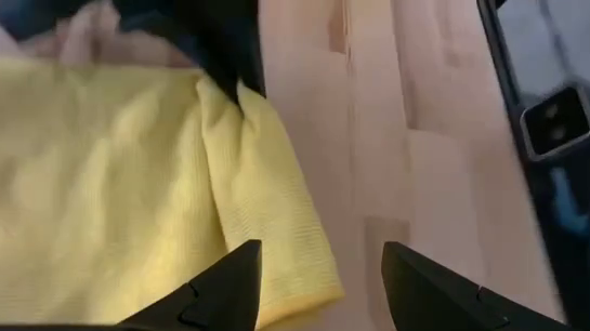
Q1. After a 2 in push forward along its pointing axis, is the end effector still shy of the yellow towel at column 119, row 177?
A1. Yes.

